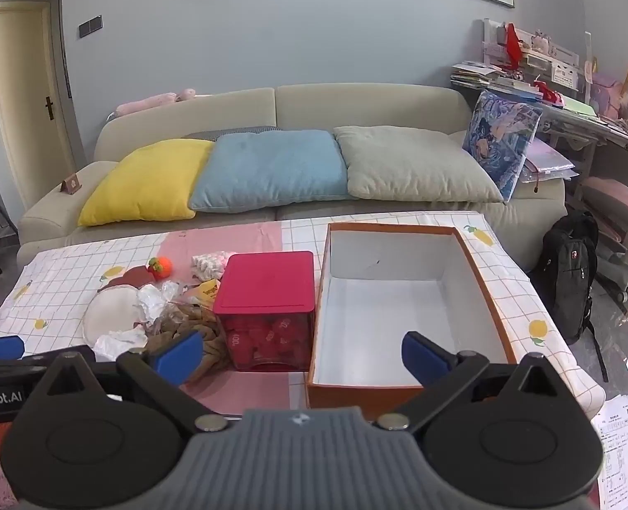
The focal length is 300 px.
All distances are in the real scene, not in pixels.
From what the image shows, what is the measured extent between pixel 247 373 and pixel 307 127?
3.828 ft

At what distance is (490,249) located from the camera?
619 millimetres

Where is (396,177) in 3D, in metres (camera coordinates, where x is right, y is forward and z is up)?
(0.206, 0.740, 0.193)

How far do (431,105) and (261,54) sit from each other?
86.3 cm

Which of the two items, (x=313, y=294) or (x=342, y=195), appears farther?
(x=342, y=195)

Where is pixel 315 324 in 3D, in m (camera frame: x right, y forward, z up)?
(0.002, 0.317, -0.072)

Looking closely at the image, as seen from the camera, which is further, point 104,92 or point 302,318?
point 104,92

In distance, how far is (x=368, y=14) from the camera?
1.19m

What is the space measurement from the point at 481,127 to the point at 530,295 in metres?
0.67

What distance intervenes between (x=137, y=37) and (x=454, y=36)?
1693 mm

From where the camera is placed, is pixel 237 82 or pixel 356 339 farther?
pixel 237 82

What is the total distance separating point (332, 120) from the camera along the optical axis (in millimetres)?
1302

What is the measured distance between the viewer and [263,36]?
1.23 meters

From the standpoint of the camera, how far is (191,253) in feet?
2.11

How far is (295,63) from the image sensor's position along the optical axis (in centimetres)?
132.9

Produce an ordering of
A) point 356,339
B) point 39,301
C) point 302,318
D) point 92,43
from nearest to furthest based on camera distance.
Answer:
point 302,318
point 356,339
point 39,301
point 92,43

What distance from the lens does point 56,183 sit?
217.5cm

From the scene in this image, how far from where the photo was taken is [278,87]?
1311 millimetres

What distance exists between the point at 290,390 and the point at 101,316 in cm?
35.9

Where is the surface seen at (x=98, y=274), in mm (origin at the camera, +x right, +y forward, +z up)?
(-500, 597, -43)

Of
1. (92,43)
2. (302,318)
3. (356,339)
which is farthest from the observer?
(92,43)

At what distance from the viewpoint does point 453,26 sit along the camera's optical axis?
3.971ft

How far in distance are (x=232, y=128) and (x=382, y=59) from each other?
0.83 meters
